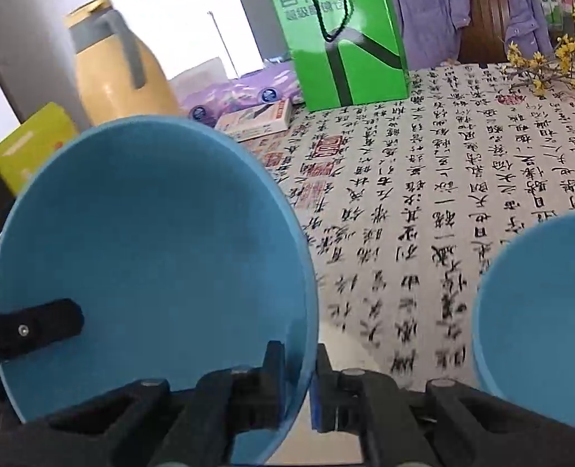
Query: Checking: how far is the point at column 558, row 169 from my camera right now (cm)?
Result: Approximately 36.5 cm.
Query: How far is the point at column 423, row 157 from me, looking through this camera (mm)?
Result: Approximately 455 mm.
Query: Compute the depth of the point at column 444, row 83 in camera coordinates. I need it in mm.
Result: Approximately 613 mm.
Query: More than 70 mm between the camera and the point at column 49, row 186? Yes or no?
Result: Yes.
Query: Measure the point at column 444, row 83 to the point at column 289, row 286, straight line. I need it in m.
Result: Approximately 0.598 m.
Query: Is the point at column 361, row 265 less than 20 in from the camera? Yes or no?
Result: Yes.
